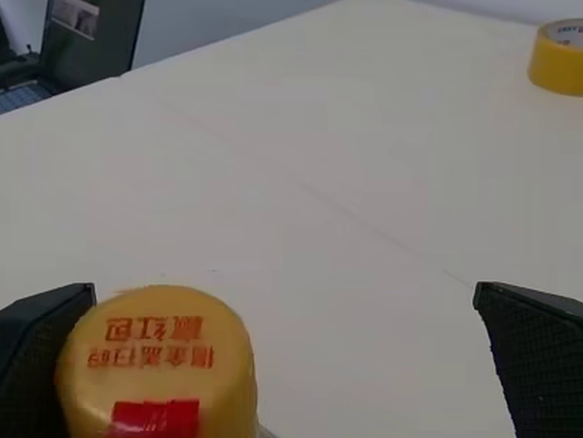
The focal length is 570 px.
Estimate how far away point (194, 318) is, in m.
0.086
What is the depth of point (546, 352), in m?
0.081
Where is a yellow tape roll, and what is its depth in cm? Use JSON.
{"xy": [582, 56], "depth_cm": 45.9}
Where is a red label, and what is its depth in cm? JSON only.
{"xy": [151, 434], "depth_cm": 7.1}
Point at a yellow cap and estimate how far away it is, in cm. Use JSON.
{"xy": [157, 389], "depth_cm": 7.5}
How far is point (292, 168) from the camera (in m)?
0.424
